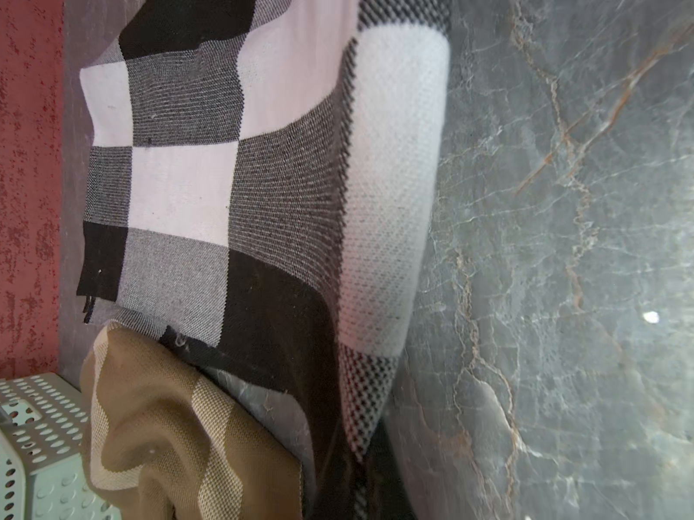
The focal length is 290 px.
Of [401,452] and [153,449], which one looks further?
[153,449]

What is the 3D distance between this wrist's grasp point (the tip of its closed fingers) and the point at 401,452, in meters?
0.090

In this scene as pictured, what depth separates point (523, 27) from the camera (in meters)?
0.134

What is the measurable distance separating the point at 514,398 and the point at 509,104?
13.2cm

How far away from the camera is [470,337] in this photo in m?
0.146

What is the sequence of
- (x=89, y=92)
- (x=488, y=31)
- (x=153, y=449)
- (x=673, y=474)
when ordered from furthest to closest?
(x=89, y=92) > (x=153, y=449) > (x=488, y=31) > (x=673, y=474)

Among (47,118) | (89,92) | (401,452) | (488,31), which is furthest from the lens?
(47,118)

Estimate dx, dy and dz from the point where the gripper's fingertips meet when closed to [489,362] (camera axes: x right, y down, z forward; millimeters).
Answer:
(66, -2, 45)

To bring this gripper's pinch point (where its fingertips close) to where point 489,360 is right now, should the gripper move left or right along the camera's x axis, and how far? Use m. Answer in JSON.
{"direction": "right", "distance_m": 0.066}

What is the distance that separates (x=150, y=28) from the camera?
0.890 ft

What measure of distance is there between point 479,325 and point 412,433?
0.069 meters

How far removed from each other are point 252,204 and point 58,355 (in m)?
0.436

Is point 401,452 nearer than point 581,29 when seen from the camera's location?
No

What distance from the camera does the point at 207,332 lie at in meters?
0.239

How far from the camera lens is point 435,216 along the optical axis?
155 mm

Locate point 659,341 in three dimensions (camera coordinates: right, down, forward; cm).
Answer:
(12.3, 3.0, 10.9)

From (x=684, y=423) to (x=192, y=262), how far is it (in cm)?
30.2

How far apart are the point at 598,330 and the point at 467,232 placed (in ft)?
0.221

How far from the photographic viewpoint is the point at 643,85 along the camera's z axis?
0.112 metres

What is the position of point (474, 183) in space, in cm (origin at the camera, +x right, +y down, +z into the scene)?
(6.5, -3.6, 14.5)

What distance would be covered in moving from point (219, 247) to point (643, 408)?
10.20 inches

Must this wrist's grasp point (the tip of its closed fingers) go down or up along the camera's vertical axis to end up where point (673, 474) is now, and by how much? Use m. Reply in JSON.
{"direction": "down", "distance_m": 0.028}

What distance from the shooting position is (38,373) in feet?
1.447

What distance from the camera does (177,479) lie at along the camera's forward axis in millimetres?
214

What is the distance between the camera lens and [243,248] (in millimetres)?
220

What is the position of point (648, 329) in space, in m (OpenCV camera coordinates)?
(0.120, 0.026, 0.111)

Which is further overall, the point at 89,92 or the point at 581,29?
the point at 89,92
